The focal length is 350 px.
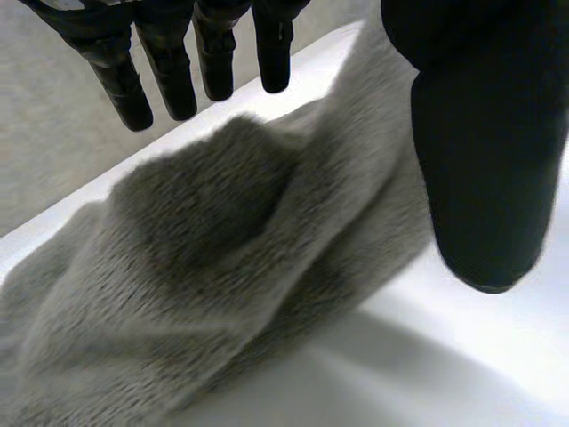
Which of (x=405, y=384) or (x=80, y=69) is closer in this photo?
(x=405, y=384)

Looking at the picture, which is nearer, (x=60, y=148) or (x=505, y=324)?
(x=505, y=324)

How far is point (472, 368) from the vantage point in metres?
0.25

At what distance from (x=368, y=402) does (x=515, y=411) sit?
0.302ft

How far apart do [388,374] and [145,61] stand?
69.2cm

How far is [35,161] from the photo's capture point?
604 mm

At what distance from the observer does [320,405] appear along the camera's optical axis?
25.1 centimetres

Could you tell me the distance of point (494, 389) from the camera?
0.23m

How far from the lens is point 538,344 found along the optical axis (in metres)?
0.25

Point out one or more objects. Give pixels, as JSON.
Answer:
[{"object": "cloth", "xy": [221, 267]}]

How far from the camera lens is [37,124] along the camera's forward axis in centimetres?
59.5

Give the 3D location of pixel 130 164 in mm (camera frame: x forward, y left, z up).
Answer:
(663, 296, 100)

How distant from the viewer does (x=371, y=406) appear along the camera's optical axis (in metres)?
0.24

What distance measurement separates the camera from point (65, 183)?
0.64 meters

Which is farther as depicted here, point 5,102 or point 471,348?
point 5,102

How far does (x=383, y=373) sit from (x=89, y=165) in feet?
2.08

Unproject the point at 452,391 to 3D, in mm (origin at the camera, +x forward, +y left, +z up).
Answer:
(238, -115, -121)

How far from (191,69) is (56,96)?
26.1 centimetres
